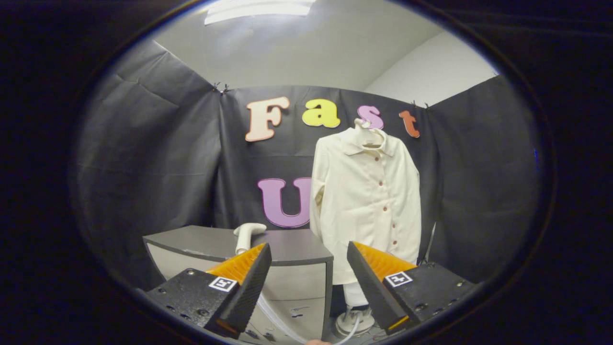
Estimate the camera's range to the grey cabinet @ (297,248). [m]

0.363 m

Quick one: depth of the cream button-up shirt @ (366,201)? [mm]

473 mm

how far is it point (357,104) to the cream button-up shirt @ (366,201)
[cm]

88.0 cm

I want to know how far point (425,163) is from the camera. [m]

1.002 m

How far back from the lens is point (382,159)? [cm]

51.6 cm

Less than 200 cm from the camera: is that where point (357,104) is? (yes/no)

Yes

